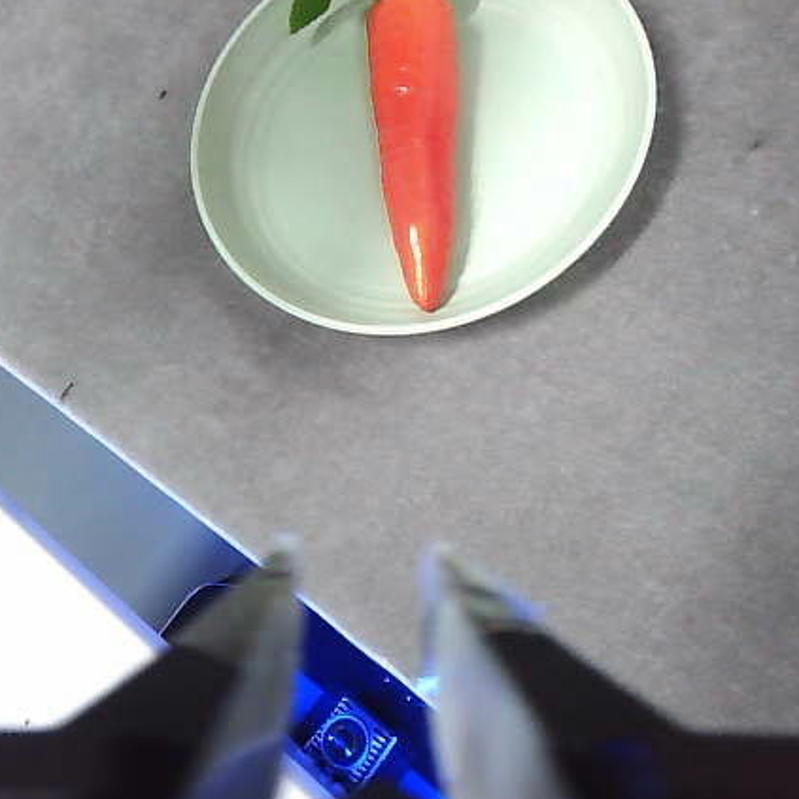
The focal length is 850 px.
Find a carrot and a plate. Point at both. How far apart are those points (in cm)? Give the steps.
Carrot: pixel (410, 21), depth ~ 36.3 cm
Plate: pixel (558, 74), depth ~ 37.5 cm
Difference across the image ~ 6.8 cm
Depth difference = 37.5 - 36.3 = 1.2 cm
Straight-line distance = sqrt(difference across the image**2 + depth difference**2) = sqrt(6.8**2 + 1.2**2) = 6.9 cm
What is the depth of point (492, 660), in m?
0.093
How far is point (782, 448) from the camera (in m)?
0.309
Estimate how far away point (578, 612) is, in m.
0.311
